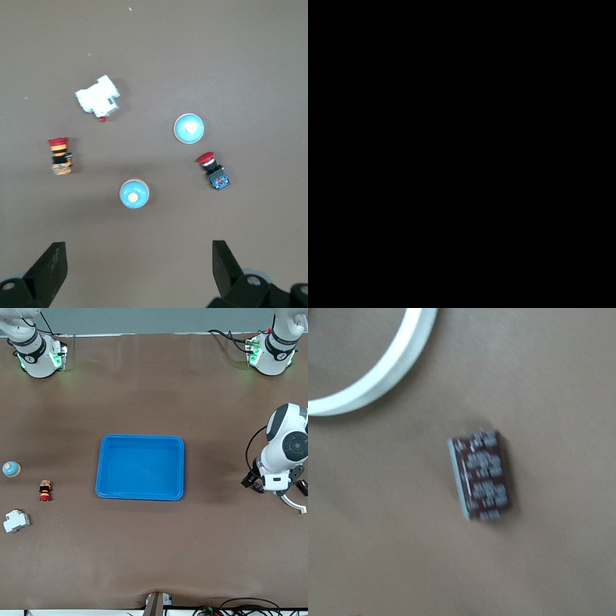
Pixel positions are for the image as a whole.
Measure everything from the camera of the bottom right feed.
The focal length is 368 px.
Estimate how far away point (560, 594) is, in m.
0.238
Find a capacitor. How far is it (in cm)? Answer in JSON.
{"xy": [483, 476], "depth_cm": 20.6}
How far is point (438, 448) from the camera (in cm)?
22.9
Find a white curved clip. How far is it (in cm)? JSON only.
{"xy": [366, 377], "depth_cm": 20.3}
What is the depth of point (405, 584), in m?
0.252
